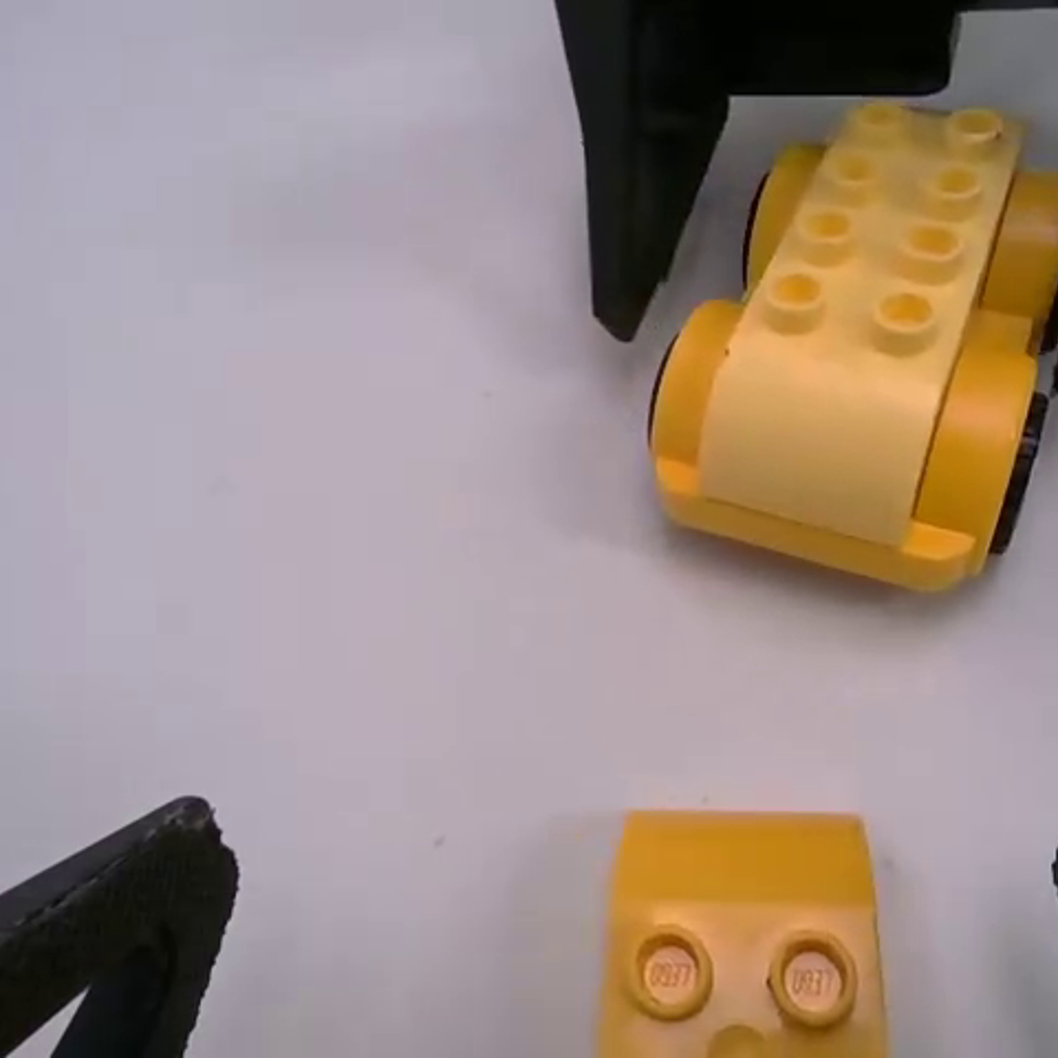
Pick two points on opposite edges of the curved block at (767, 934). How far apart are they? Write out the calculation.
Real size ≈ 3.2 cm
Edges: (605, 934), (878, 934)
Apparent size = 878 − 605 = 273 px
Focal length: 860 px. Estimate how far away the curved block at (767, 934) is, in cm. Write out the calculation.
Depth = focal length × real size ÷ apparent size = 860 × 3.2 ÷ 273 = 10.1 cm
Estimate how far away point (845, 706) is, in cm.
13.7
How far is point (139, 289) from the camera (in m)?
0.226
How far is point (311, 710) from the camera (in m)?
0.149
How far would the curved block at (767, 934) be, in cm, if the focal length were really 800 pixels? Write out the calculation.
Depth = focal length × real size ÷ apparent size = 800 × 3.2 ÷ 273 = 9.4 cm
